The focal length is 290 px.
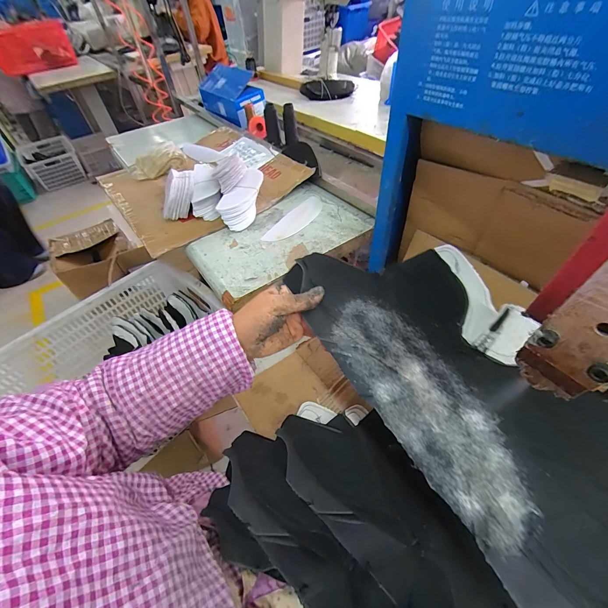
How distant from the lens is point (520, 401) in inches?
9.64

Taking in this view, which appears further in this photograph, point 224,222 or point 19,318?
point 19,318

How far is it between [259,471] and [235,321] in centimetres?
20.4

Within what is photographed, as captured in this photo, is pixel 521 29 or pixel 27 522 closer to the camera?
pixel 27 522

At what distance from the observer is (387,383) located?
275 mm

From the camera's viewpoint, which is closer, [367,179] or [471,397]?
[471,397]

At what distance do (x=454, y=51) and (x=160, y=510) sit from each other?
1.875 feet

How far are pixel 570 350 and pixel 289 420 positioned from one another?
1.165ft

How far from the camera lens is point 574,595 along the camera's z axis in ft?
0.591

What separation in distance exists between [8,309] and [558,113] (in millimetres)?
2647

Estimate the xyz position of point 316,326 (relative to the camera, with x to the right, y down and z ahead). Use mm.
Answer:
(13, 24, 313)

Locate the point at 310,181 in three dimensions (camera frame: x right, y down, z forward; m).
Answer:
(0.018, -0.345, 0.821)

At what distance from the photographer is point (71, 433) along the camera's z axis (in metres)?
0.267

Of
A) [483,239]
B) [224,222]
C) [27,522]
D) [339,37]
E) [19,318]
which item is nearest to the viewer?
[27,522]

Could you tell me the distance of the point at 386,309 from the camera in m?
0.310

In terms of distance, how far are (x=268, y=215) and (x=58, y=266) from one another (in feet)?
4.253

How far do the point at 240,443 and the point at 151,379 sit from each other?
0.167 m

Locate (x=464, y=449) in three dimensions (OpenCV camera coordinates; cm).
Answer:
(13.5, 12.2, 24.4)

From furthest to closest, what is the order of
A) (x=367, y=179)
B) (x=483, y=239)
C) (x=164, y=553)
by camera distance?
(x=367, y=179)
(x=483, y=239)
(x=164, y=553)

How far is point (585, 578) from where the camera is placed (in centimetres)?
18.2

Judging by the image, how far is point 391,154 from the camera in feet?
1.445

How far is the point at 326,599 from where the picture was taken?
0.951ft

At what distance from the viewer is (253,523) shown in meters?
0.330
